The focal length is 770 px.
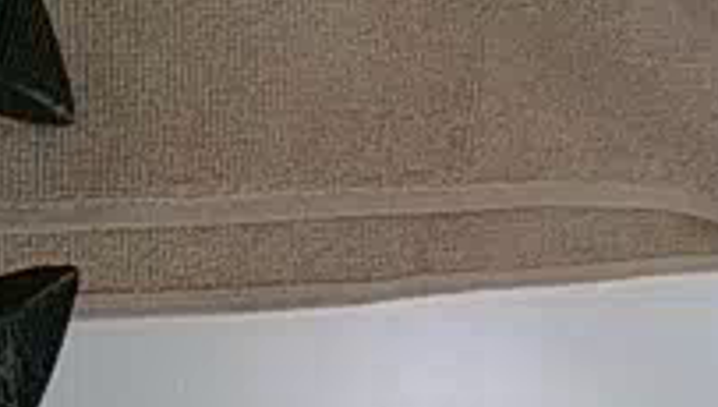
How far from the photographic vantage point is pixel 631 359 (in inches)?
13.10

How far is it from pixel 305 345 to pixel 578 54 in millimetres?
134

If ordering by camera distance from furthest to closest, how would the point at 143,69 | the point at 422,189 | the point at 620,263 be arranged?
1. the point at 620,263
2. the point at 422,189
3. the point at 143,69

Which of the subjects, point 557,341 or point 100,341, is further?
point 557,341

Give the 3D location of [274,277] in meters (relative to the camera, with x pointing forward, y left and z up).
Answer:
(0.242, 0.027, -0.023)

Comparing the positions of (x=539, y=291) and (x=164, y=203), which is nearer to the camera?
(x=164, y=203)

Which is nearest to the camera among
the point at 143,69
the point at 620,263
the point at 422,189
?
the point at 143,69

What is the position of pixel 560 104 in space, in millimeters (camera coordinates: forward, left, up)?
(260, -68, 33)

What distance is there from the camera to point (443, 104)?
0.244 meters

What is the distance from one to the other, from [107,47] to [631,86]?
17.2 cm

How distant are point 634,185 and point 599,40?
5.9 cm

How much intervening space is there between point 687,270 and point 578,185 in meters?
0.070

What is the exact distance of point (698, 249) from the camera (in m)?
0.306

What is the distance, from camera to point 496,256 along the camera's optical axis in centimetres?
27.1

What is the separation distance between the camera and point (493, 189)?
0.852ft

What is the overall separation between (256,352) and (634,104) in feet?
0.511

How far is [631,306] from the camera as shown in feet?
1.060

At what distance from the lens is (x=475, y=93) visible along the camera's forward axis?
0.811 feet

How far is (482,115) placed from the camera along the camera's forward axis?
249mm

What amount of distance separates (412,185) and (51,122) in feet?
0.363

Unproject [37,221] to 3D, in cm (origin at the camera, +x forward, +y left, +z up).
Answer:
(21.0, 8.9, -0.5)

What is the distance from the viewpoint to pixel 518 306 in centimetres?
30.0

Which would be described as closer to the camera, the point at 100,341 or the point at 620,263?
the point at 100,341
